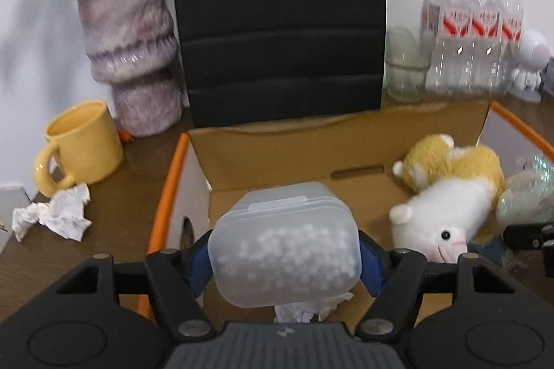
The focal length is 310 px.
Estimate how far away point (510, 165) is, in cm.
27.3
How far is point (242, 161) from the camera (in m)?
0.30
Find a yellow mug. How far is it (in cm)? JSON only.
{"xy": [84, 146], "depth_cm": 31.6}
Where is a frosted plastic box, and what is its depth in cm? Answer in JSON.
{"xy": [287, 244], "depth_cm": 12.0}
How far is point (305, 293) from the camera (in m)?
0.12
